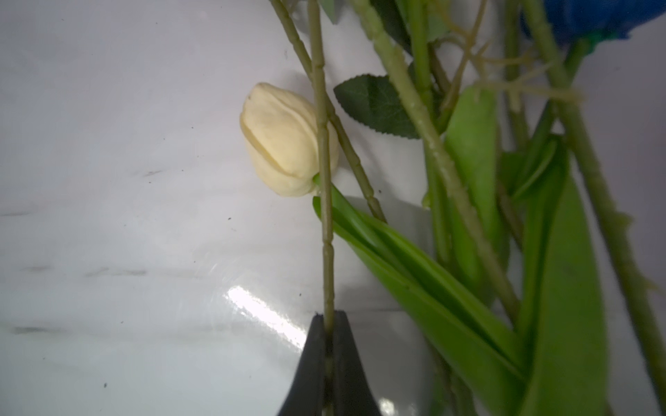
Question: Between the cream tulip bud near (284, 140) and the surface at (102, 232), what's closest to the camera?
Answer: The cream tulip bud near (284, 140)

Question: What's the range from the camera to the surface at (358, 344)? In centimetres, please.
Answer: 9.9 centimetres

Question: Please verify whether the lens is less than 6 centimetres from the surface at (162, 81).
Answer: No

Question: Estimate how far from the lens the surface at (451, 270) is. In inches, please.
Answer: 3.0 inches

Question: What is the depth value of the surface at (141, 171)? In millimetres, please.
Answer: 131 millimetres

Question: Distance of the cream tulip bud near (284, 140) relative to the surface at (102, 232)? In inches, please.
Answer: 5.3 inches

